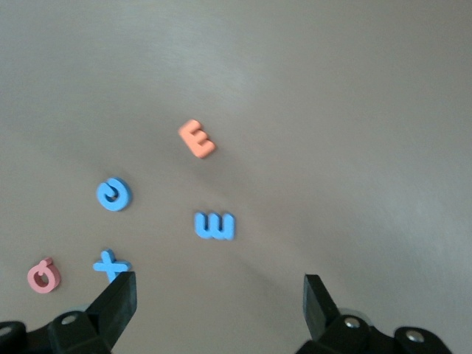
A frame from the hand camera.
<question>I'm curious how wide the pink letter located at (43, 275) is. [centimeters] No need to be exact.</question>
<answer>Roughly 4 cm</answer>
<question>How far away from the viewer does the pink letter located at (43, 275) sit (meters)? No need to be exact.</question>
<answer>Roughly 0.31 m</answer>
